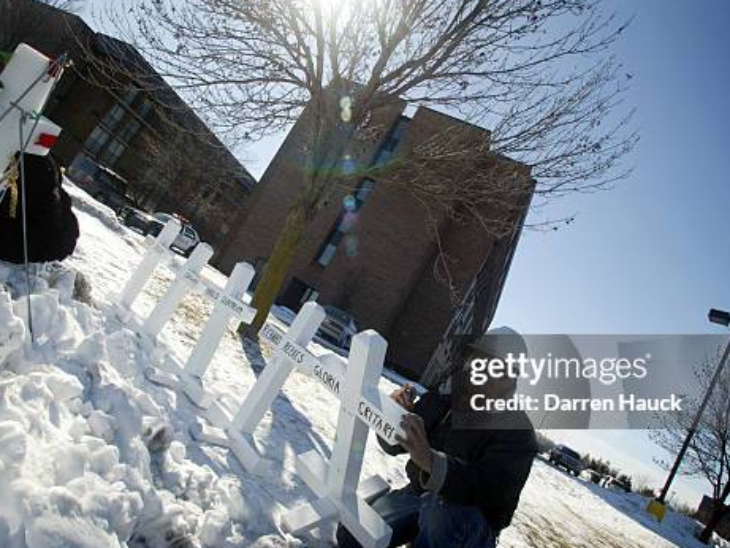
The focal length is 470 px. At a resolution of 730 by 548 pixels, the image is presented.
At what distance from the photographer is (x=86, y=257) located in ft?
16.7

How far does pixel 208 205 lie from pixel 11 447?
3810 cm

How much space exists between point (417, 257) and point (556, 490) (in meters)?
13.5

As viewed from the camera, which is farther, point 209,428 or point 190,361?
point 190,361

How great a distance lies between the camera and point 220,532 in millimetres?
2095

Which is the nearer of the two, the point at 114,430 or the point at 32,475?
the point at 32,475

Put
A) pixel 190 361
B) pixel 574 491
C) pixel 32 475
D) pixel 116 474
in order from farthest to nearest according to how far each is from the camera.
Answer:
pixel 574 491
pixel 190 361
pixel 116 474
pixel 32 475

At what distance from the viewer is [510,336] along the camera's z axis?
108 inches

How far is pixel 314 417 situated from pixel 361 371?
2909mm

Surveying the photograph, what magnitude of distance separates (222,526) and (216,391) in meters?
1.93

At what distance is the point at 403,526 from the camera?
2.76m

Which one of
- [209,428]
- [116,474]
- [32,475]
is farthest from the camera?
[209,428]

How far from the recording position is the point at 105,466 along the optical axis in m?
1.86

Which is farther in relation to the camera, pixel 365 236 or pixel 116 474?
pixel 365 236

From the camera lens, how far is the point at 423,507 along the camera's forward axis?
8.72ft

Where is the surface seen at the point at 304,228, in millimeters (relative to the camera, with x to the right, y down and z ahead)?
(-1052, -795, 8226)

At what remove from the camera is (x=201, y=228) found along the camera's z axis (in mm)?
40737

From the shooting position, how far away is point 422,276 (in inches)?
968

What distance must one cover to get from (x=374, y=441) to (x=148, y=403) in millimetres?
3825

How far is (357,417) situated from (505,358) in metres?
0.91

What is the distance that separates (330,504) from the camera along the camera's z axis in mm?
2572

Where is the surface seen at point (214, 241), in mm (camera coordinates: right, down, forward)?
(-12906, -2806, 40269)

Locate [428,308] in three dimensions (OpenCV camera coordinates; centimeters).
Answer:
(326, 174, 2410)
